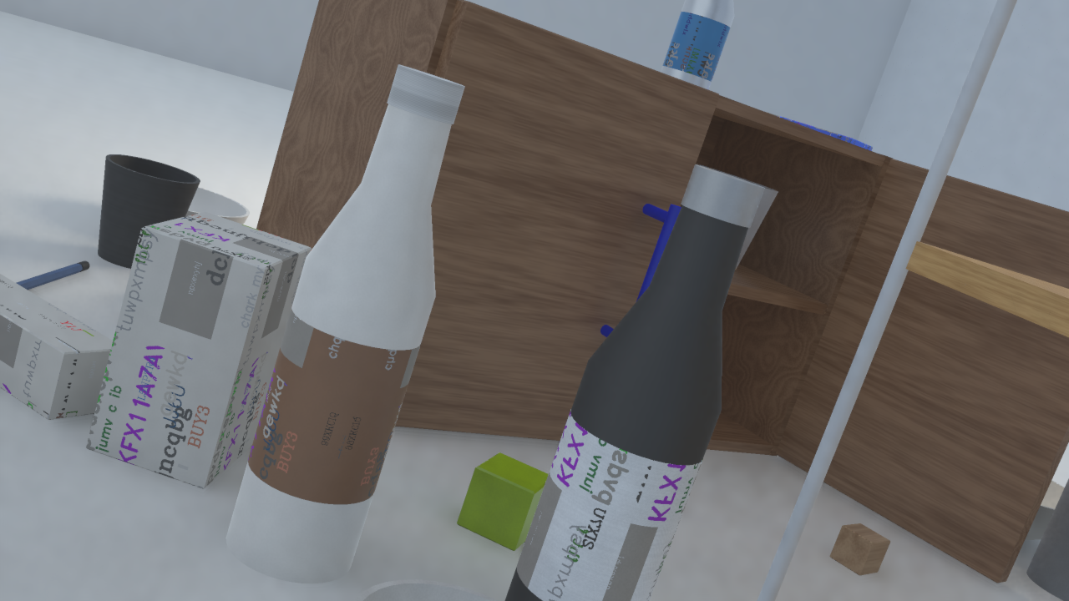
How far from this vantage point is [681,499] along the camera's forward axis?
17.50 inches

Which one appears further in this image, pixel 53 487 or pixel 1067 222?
pixel 1067 222

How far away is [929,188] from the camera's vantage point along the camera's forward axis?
0.52m

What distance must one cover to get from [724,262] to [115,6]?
2.63m

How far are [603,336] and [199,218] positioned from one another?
0.31 meters

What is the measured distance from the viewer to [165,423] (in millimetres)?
529

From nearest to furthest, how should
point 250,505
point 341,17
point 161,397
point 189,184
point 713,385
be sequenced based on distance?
point 713,385, point 250,505, point 161,397, point 341,17, point 189,184

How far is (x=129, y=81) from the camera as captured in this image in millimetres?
2041

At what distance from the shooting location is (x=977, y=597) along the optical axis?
750 mm

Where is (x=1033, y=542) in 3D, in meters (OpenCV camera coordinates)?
(0.439, 0.213, 0.937)

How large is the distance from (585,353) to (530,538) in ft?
1.02

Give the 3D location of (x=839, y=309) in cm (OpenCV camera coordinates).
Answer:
(25.9, 0.7, 90.3)

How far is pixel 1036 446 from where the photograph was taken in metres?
0.78

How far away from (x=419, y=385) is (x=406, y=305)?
0.25 meters

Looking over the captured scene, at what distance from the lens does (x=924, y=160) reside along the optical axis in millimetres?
4182

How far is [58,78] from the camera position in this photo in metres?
1.76

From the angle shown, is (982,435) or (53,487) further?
(982,435)
